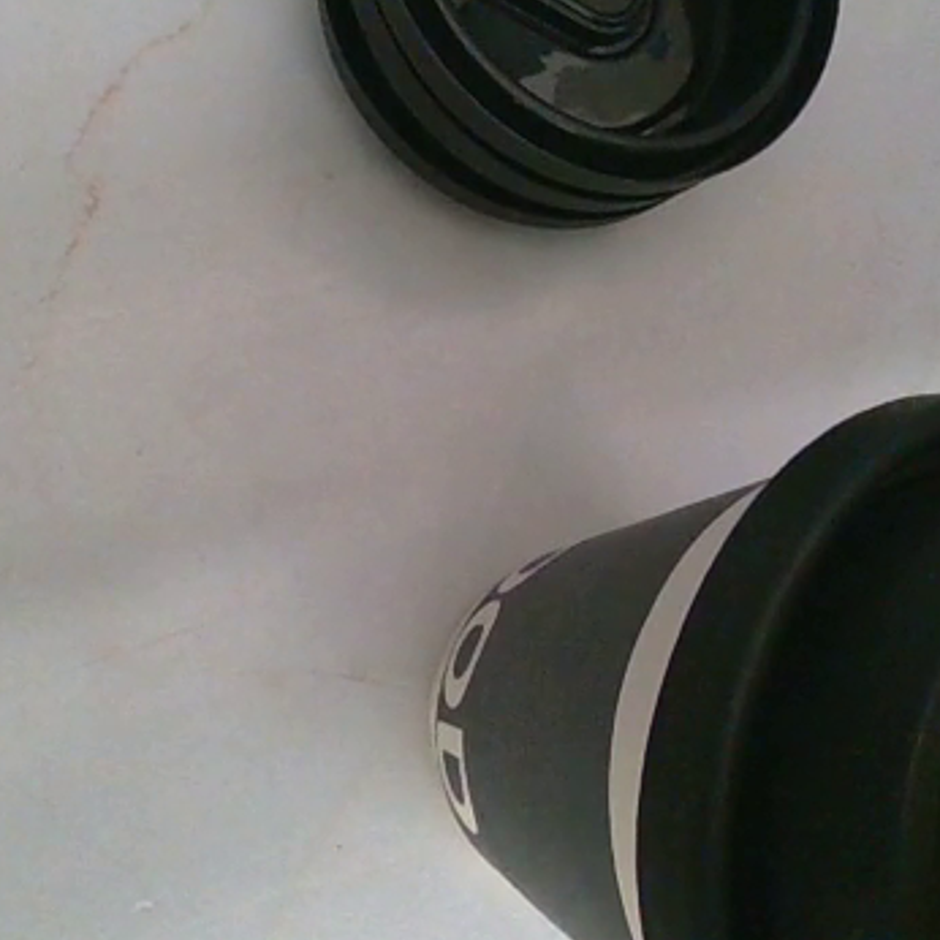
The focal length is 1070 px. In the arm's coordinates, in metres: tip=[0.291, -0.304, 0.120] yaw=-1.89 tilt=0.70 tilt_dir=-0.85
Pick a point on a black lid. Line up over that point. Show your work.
Black lid: at (895, 721)
Going straight down, the gripper lands at: (273, 752)
Error right in the picture ≈ 0.025 m
Error up in the picture ≈ 0.013 m
Picture right, in the arm's axes = (cos(yaw), sin(yaw)) = (cos(-1.89), sin(-1.89)) = (-0.314, -0.949)
Picture up, in the arm's axes = (-sin(yaw), cos(yaw)) = (0.949, -0.314)
Move = error right × picture right + error up × picture up = 0.025 × (-0.314, -0.949) + 0.013 × (0.949, -0.314) = (0.004, -0.028) m
Target = tip + move = (0.291, -0.304) + (0.004, -0.028) = (0.295, -0.332) m
Distance to move = √(0.004² + (-0.028)²) = 0.028 m
Lined up already (within 0.02 m)? 0.028 ≥ 0.02, so no
